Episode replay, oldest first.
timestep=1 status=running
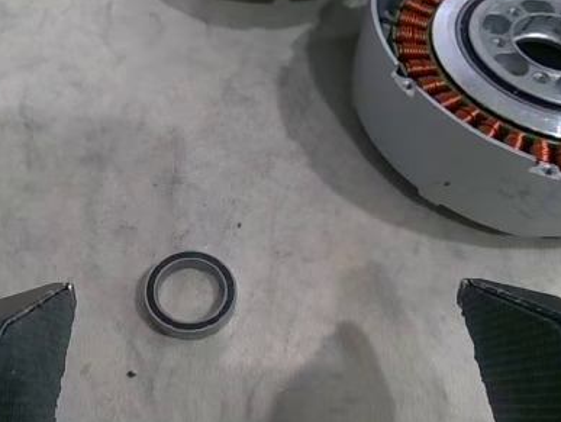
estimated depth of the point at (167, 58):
6.7 inches.
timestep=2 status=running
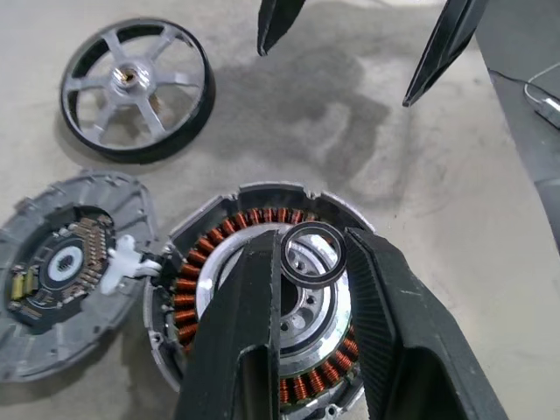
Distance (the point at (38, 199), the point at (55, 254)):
1.3 inches.
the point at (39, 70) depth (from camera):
9.0 inches.
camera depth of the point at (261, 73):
9.1 inches.
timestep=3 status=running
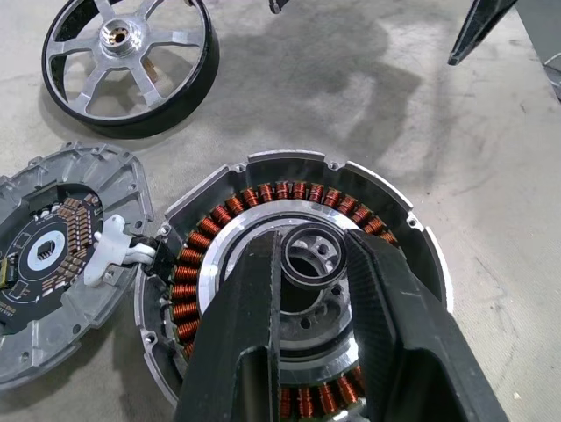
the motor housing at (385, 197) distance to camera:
4.8 inches.
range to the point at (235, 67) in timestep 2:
9.2 inches.
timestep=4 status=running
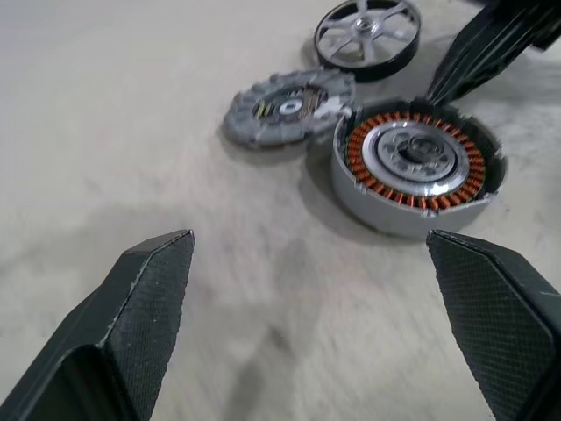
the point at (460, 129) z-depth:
8.5 inches.
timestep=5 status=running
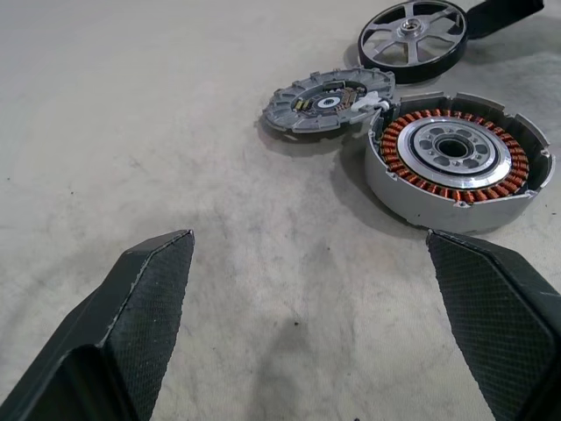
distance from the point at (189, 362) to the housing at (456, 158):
6.6 inches.
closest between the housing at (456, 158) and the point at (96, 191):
The housing at (456, 158).
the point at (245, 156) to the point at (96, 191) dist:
3.8 inches.
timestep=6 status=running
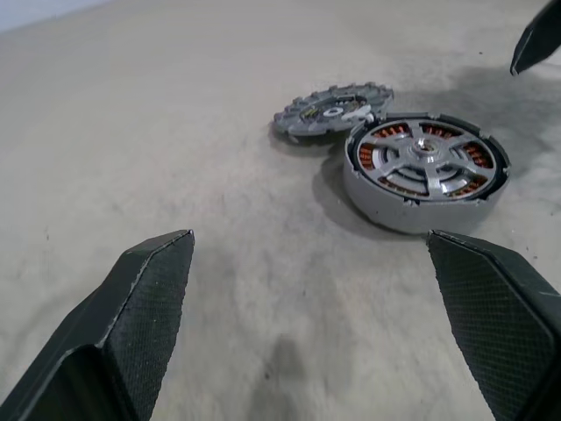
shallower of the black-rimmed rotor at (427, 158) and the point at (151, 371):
The point at (151, 371).
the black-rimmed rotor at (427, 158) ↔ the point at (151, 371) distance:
7.4 inches.
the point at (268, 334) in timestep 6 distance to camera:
6.4 inches.
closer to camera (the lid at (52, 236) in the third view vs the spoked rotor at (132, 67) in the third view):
The lid.
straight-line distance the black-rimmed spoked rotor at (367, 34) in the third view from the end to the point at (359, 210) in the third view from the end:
6.3 inches.
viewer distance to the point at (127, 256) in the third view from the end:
3.0 inches.
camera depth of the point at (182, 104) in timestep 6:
12.6 inches.
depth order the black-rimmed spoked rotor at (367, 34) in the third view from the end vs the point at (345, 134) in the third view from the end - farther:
The black-rimmed spoked rotor at (367, 34) in the third view from the end.
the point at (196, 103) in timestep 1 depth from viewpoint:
6.4 inches.
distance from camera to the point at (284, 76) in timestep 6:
13.7 inches.
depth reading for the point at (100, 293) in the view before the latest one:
2.6 inches.
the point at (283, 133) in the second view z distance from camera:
8.1 inches.
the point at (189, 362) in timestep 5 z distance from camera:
5.9 inches.
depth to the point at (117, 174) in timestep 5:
9.0 inches.
